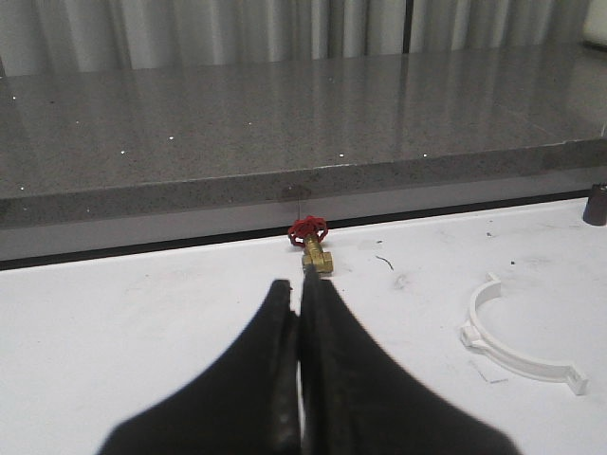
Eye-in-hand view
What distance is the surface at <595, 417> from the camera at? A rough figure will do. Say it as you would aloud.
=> Thirty-eight centimetres.
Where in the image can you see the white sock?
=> No white sock in this image.
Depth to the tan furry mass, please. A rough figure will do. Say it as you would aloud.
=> Not in this picture.
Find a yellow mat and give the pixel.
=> Not found.
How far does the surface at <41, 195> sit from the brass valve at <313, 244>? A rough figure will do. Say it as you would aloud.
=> Thirty-two centimetres.
